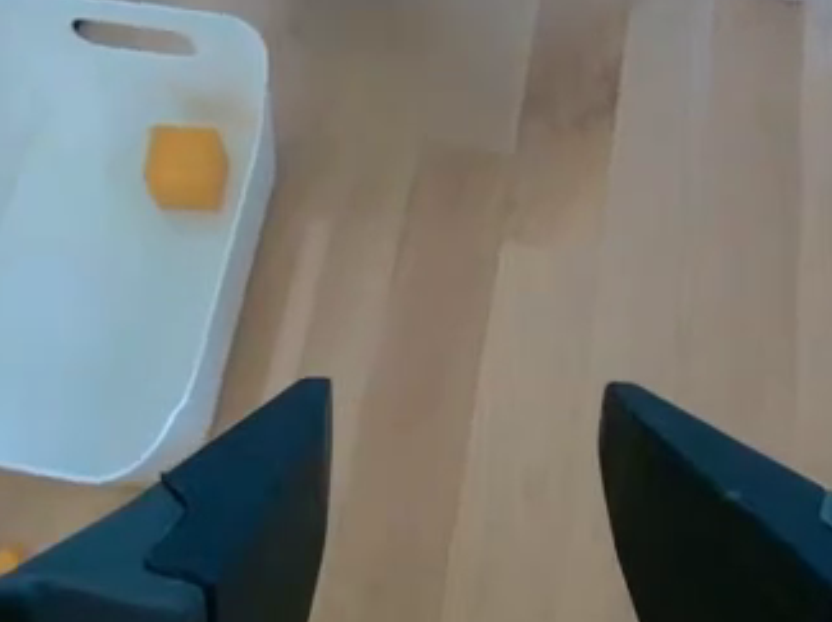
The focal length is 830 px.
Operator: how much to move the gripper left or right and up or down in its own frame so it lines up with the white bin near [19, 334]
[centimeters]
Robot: left by 18.8 / down by 10.4
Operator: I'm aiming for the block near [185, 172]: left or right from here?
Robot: left
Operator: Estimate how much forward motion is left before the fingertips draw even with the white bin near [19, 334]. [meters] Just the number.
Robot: 0.260
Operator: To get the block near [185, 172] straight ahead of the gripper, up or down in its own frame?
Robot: down
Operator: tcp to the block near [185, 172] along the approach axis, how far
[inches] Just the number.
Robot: 11.3
